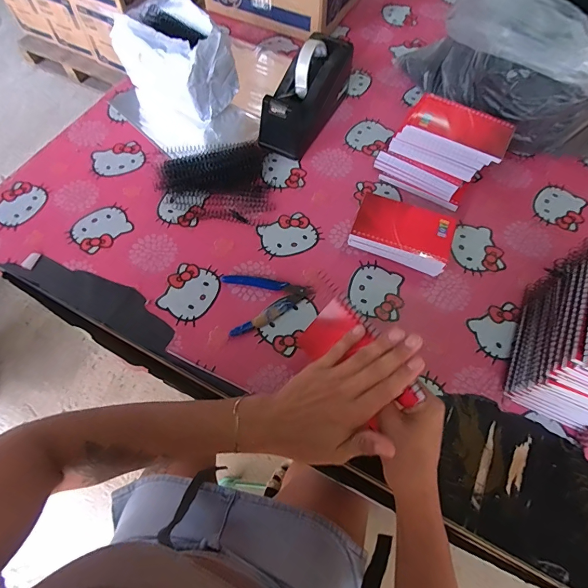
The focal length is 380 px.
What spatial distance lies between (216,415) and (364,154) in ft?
1.61

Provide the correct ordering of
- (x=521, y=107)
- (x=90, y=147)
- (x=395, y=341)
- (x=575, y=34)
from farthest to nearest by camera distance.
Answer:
(x=90, y=147) → (x=521, y=107) → (x=575, y=34) → (x=395, y=341)

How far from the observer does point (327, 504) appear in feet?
1.98

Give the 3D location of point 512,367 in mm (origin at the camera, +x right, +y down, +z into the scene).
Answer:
(263, 88, 459)

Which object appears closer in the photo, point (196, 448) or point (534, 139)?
point (196, 448)

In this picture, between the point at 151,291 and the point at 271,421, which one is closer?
the point at 271,421

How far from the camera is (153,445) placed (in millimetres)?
356

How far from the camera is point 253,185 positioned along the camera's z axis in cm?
59.9

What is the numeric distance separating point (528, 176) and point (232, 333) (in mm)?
538

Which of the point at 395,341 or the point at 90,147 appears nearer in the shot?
the point at 395,341

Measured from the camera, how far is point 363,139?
66.2 cm

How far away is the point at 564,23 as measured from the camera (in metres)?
0.49

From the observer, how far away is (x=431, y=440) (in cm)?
34.5

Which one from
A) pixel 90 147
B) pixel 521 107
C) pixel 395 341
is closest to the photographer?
pixel 395 341

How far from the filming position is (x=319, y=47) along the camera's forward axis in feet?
2.03

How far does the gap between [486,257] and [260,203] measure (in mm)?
344

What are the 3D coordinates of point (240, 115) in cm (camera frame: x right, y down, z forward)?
(-10.2, -33.8, 72.1)

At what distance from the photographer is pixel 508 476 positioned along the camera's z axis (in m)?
0.42

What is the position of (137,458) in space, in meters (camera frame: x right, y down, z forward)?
(-0.147, 0.154, 0.358)

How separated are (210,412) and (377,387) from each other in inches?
6.40

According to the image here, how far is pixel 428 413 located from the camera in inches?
13.79

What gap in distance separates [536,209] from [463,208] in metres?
0.12

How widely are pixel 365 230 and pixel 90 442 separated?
40.0 centimetres
